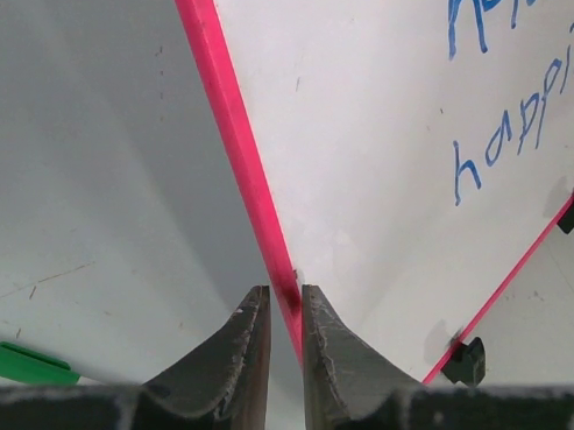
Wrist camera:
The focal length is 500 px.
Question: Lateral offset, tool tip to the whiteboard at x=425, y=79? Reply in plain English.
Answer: 1.8 inches right, more or less.

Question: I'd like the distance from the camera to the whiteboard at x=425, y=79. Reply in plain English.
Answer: Around 6.3 inches.

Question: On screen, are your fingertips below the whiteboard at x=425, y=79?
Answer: Yes.

